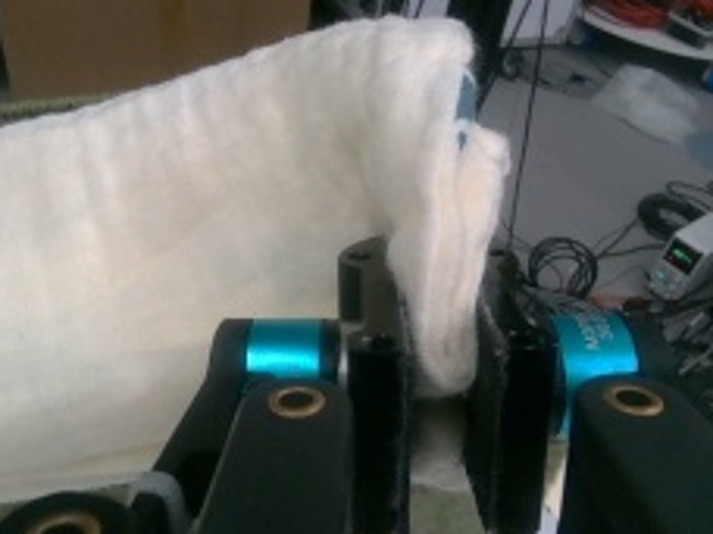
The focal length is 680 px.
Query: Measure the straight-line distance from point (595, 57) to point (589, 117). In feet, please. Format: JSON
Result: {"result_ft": 1.6}
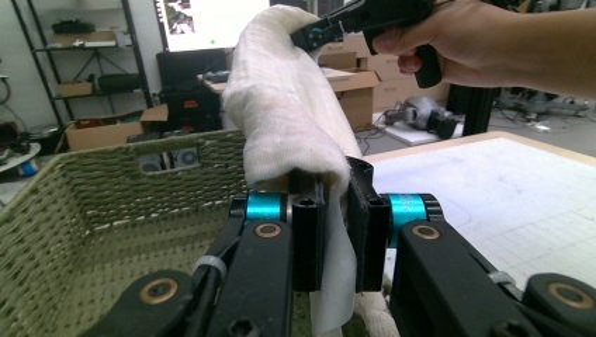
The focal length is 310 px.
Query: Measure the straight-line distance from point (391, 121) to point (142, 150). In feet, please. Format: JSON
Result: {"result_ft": 8.8}
